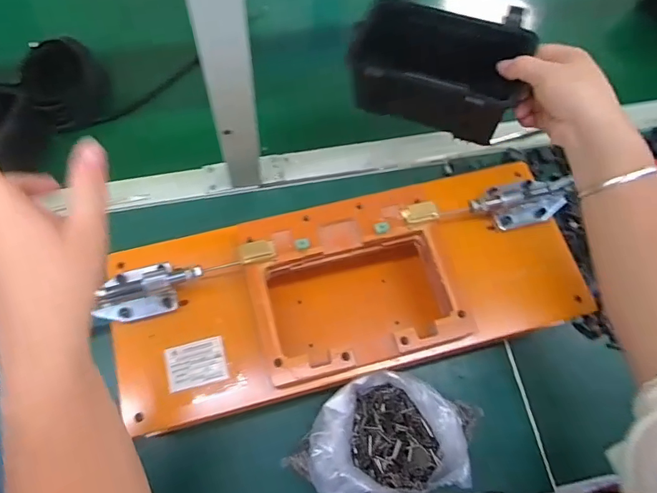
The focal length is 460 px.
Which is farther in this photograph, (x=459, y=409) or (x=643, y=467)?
(x=459, y=409)

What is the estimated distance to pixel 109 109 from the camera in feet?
2.287

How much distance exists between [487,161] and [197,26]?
0.410 m

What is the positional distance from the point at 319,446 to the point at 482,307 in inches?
8.57

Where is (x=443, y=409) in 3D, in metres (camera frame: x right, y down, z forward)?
(0.117, 0.166, 0.471)

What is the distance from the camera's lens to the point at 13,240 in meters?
0.241

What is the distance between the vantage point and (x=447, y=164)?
616 millimetres

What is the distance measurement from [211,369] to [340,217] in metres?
0.192

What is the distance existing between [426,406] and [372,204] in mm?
213

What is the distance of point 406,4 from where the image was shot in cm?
48.8

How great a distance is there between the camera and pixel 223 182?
1.901 feet

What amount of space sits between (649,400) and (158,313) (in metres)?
0.430

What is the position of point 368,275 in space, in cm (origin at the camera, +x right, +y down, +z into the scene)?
(4.6, 3.3, 53.0)

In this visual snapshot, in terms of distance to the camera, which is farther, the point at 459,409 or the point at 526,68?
the point at 459,409

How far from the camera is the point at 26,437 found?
261mm

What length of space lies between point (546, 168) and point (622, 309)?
247mm

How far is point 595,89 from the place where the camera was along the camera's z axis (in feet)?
1.271

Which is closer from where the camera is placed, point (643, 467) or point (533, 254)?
point (643, 467)

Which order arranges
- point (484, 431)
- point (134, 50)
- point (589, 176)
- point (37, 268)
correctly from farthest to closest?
point (134, 50) > point (484, 431) > point (589, 176) > point (37, 268)

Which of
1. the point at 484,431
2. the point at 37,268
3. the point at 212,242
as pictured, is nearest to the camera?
the point at 37,268

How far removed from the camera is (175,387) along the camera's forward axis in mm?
409

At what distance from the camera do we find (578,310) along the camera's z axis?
483mm

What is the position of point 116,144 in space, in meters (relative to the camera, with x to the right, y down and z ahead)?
(-0.363, -0.175, 0.774)
